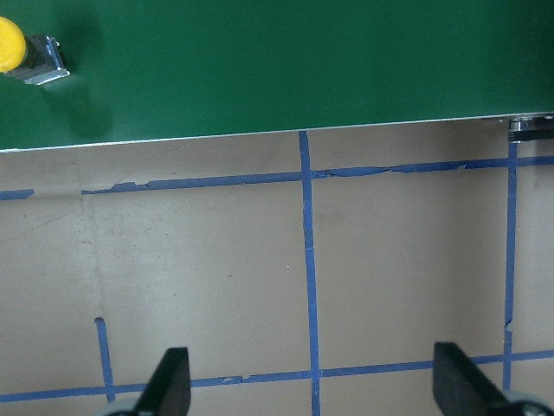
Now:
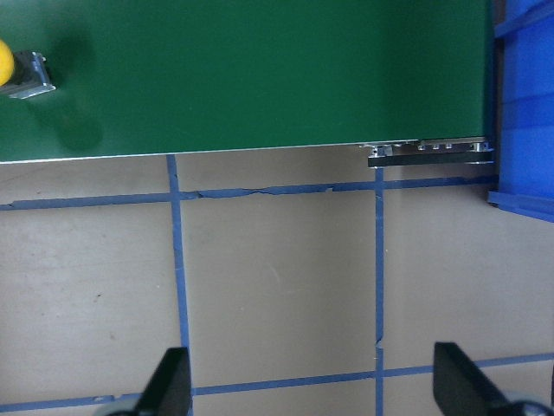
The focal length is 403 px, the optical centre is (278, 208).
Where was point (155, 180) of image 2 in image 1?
[287, 159]
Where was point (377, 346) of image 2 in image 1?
[506, 329]
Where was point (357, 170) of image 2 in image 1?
[491, 146]
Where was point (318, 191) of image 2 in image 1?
[451, 169]
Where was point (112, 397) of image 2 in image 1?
[240, 378]
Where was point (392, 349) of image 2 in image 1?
[521, 332]
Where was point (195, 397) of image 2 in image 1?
[321, 379]
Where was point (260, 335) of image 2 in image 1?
[388, 317]
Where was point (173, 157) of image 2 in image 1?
[305, 135]
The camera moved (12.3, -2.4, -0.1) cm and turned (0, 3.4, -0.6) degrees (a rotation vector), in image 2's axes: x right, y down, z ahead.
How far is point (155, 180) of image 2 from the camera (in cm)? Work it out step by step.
Same point in image 1: (287, 159)
Lens distortion: small
Without the rotation = (287, 159) rotated by (0, -3.4, 0.6) degrees = (264, 159)
Shift in x = 264 - 155 = 109 px
Pixels from centre = 264 - 278 = -14 px
Depth = (focal length * move right - pixels from centre * move ahead) / shift = (403 * 12.3 - (-14) * (-0.1)) / 109 = (4956.9 - 1.4) / 109 = 4955.5 / 109 = 45.5 cm
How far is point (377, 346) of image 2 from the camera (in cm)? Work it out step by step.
Same point in image 1: (506, 329)
Lens distortion: small
Without the rotation = (506, 329) rotated by (0, -3.4, 0.6) degrees = (474, 327)
Shift in x = 474 - 377 = 97 px
Pixels from centre = 474 - 278 = 196 px
Depth = (focal length * move right - pixels from centre * move ahead) / shift = (403 * 12.3 - 196 * (-0.1)) / 97 = (4956.9 - (-19.6)) / 97 = 4976.5 / 97 = 51.3 cm
